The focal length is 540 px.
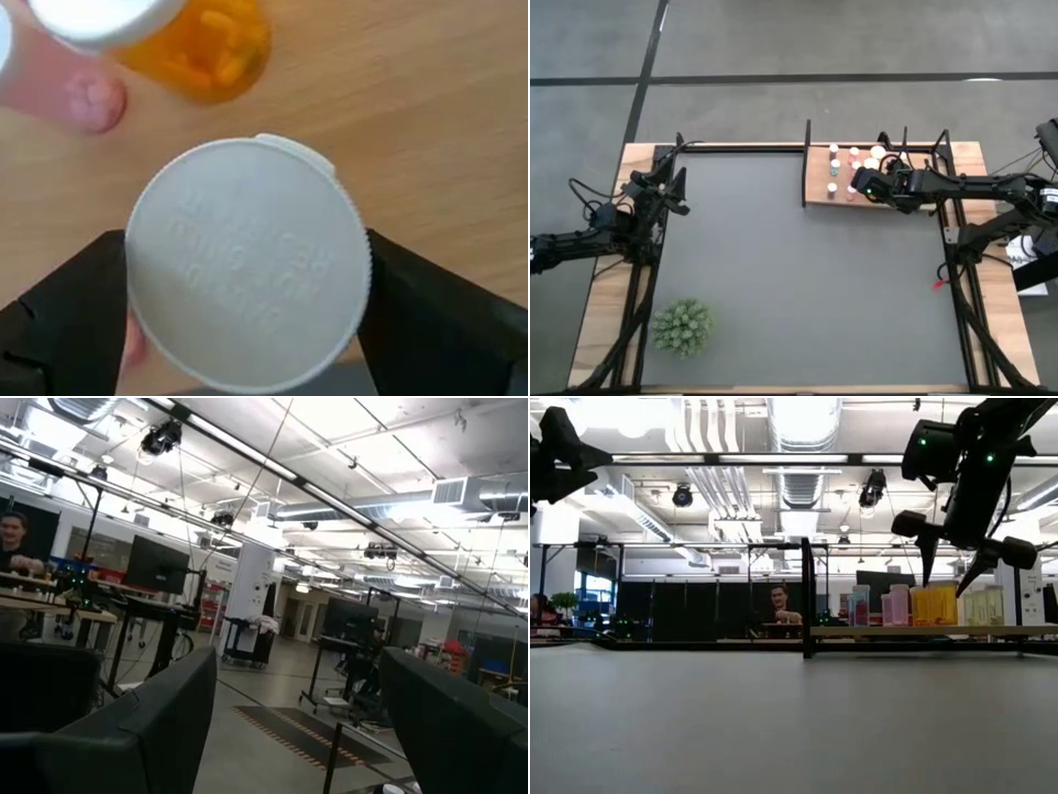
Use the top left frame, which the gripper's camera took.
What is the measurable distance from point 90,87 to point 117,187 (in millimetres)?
35

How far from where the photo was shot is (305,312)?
9.3 cm

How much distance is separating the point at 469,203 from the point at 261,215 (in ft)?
0.25

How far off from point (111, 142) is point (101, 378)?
112 millimetres

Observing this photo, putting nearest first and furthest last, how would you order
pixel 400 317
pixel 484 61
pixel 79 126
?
pixel 400 317 → pixel 484 61 → pixel 79 126

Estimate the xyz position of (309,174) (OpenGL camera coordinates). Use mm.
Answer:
(7, 4, -93)

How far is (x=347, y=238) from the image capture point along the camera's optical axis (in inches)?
3.64

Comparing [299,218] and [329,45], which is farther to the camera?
[329,45]

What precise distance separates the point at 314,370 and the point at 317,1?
0.370ft

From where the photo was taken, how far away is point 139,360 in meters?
0.17

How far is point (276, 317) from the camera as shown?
9.4 cm

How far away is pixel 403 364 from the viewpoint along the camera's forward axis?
9.1 centimetres

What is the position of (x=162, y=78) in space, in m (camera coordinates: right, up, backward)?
(-0.028, 0.033, -0.146)

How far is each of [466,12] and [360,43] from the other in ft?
0.09

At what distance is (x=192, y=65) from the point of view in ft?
0.48

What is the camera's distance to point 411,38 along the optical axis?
15.5 centimetres

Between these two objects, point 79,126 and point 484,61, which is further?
point 79,126

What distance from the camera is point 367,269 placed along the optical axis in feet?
0.30

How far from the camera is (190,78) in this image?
150mm

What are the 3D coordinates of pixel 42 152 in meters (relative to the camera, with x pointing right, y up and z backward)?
(-0.080, 0.016, -0.187)

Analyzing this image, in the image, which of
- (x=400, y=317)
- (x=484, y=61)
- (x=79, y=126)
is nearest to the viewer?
(x=400, y=317)

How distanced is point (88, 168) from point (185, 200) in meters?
0.10

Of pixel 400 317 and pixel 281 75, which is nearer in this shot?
pixel 400 317
